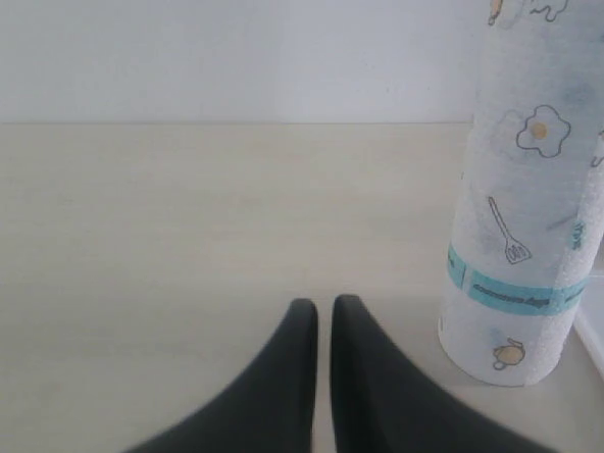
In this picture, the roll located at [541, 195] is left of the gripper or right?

right

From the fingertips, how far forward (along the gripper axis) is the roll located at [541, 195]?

about 137 mm

